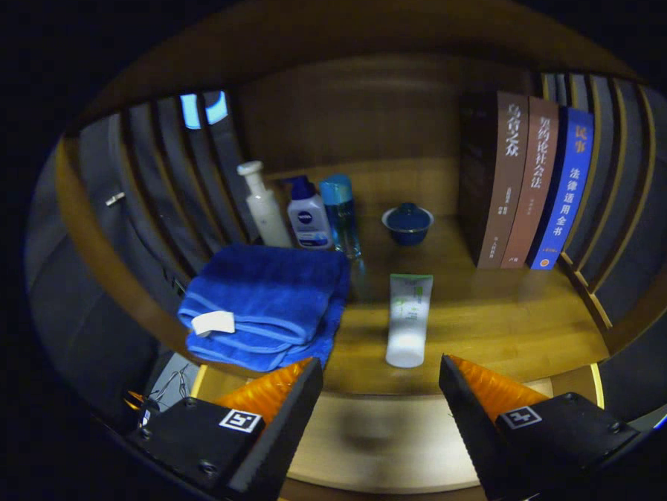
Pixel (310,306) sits 223 mm from the camera.
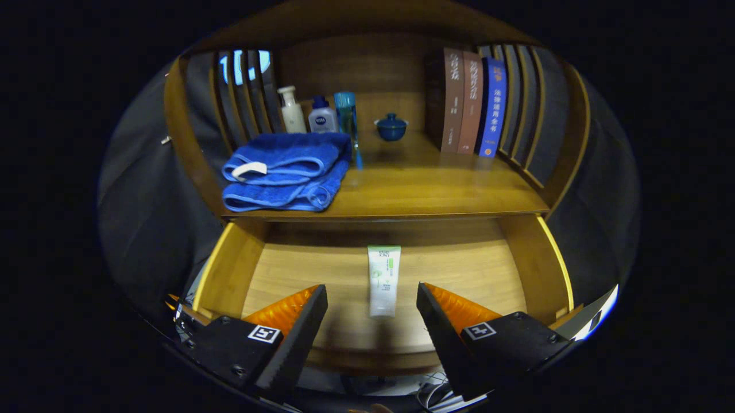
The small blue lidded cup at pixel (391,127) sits 341 mm from the camera.
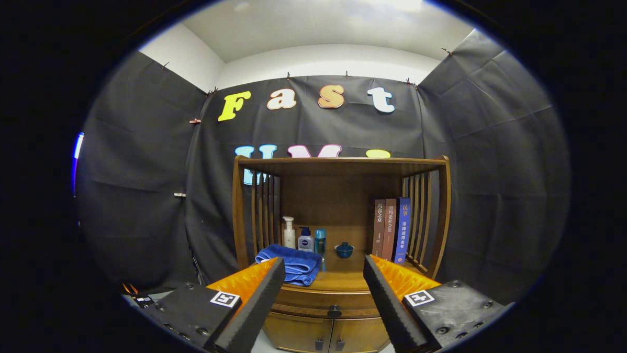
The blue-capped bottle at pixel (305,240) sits 610 mm from the camera.
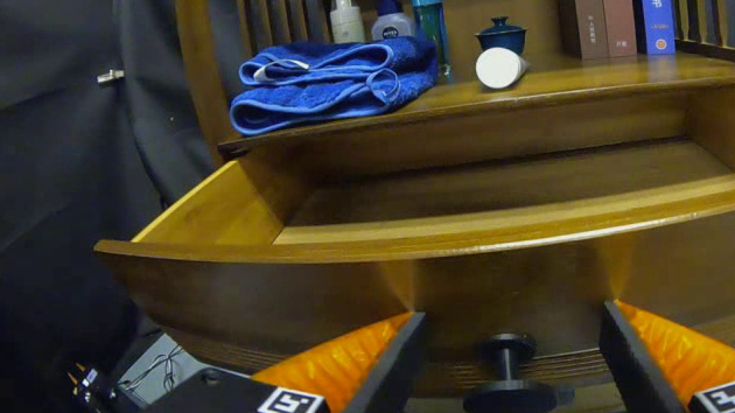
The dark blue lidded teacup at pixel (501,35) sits 415 mm from the camera.
